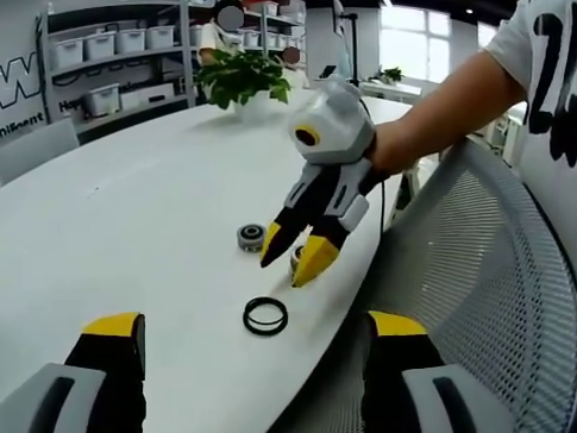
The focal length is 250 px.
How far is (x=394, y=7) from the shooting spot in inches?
140.24

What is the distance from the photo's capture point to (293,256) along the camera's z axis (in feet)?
1.016

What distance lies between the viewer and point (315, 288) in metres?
0.289

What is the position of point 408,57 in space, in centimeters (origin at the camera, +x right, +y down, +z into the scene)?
(258.5, -319.3, 401.6)

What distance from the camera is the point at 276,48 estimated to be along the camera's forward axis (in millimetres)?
3295

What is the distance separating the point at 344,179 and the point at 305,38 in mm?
4936

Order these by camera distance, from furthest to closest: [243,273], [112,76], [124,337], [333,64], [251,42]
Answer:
[333,64] > [251,42] > [112,76] > [243,273] > [124,337]

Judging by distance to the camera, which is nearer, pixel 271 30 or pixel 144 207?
pixel 144 207

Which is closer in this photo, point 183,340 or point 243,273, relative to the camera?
point 183,340

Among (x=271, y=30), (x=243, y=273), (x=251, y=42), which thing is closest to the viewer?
(x=243, y=273)

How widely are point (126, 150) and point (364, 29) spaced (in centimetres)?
555.2

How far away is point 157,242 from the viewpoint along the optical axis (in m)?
0.342

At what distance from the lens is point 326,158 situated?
254 millimetres

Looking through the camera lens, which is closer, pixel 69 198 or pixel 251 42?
pixel 69 198

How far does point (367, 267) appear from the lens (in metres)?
0.318

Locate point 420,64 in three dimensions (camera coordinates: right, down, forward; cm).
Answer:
(281.6, -302.6, 397.3)

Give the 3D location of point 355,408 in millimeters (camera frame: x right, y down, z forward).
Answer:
(62, 166, 166)

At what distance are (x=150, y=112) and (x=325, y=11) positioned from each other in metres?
4.448

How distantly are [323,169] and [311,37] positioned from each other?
5.801 meters

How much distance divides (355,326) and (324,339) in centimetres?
4.3

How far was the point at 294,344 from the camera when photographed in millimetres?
229

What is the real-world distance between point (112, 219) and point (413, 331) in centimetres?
47.9

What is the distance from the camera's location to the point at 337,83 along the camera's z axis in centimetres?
20.2
